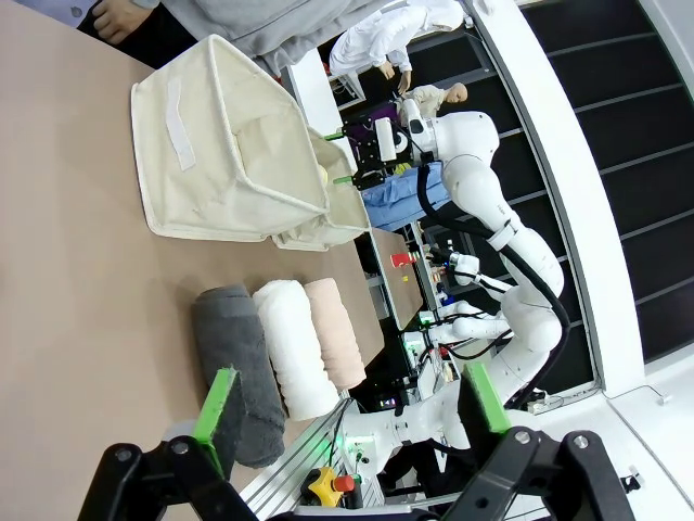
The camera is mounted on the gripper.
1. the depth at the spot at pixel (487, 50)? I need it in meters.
Depth: 4.145 m.
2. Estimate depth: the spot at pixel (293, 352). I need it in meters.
Approximately 0.549 m.
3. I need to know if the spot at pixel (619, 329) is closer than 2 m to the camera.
no
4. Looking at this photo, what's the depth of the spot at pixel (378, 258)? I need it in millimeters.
About 2046 mm from the camera.
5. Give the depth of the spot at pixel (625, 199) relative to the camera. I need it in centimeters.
It's roughly 363.9 cm from the lens.
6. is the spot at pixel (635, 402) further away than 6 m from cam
no
